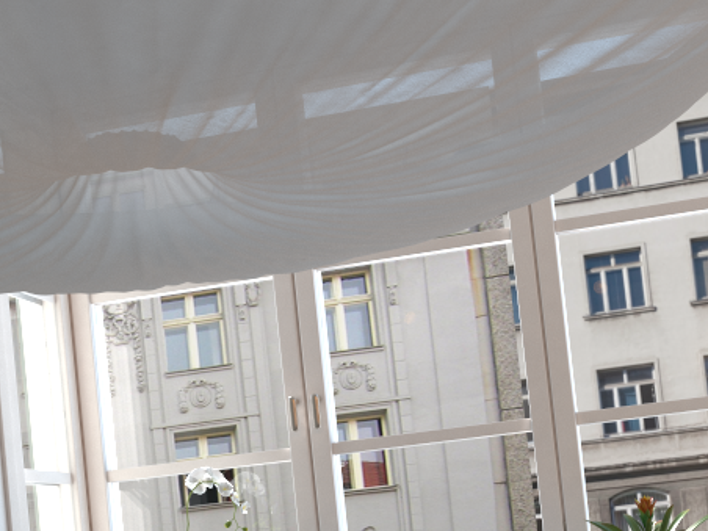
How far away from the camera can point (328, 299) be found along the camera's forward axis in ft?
207

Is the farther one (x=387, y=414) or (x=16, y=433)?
(x=387, y=414)

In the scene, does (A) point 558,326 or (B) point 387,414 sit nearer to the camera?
(A) point 558,326

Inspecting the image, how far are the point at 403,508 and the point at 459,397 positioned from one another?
217 inches

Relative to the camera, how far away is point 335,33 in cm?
118

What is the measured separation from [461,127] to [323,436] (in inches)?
101

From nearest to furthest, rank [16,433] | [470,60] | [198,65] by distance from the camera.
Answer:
[198,65], [470,60], [16,433]

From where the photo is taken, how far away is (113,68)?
3.86 feet

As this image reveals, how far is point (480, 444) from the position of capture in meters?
59.8

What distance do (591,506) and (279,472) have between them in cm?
1423

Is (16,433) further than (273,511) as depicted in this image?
No

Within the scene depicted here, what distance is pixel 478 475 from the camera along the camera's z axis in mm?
59513

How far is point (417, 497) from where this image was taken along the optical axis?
60309 mm

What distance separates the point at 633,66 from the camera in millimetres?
1400

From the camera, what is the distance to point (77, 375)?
13.5ft

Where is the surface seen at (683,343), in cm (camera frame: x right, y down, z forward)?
(1375, 324, 5783)

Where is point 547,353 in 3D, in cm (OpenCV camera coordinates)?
(53, 24, 378)

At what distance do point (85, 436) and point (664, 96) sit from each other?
285cm

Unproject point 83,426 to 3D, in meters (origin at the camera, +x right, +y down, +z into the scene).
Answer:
(-0.80, 0.47, 4.07)

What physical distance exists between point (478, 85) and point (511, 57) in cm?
5

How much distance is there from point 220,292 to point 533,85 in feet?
209

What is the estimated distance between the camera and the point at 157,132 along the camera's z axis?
1.30 metres

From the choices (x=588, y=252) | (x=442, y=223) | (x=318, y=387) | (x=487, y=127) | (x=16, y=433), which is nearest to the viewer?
(x=487, y=127)
